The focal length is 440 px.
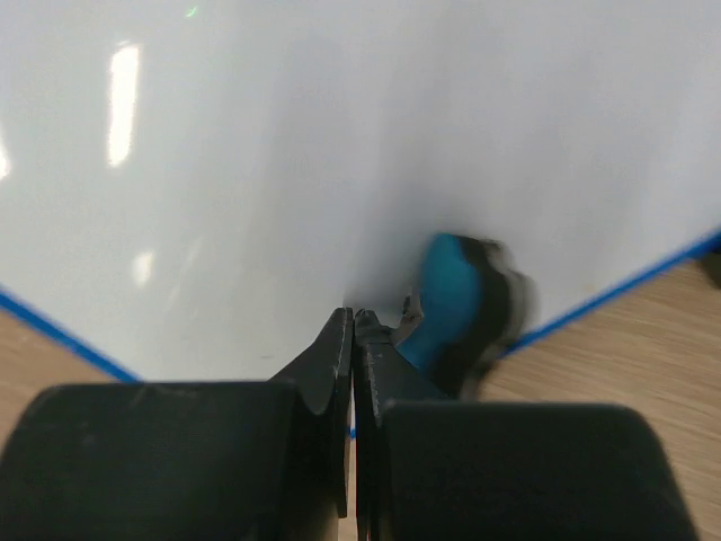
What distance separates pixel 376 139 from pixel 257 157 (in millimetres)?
43

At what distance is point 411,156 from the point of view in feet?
0.51

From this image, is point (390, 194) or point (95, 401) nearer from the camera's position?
point (95, 401)

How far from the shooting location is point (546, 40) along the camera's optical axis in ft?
0.47

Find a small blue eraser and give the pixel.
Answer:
(451,299)

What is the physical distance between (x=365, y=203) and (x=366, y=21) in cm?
5.9

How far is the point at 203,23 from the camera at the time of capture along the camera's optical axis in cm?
13.9

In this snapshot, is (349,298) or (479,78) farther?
(349,298)

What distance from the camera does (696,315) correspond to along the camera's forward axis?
188 mm

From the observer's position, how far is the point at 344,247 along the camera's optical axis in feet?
0.56

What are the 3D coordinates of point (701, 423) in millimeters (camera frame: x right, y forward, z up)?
(142, 183, -64)

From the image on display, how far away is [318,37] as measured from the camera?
0.460ft

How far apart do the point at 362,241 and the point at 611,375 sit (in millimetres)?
126

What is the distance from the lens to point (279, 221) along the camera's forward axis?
0.17 metres

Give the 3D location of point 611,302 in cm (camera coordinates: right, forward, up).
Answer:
(11.1, 19.6, -1.5)

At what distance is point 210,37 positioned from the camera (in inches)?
5.52

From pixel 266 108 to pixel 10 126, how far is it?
0.310ft

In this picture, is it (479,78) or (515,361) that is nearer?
(479,78)
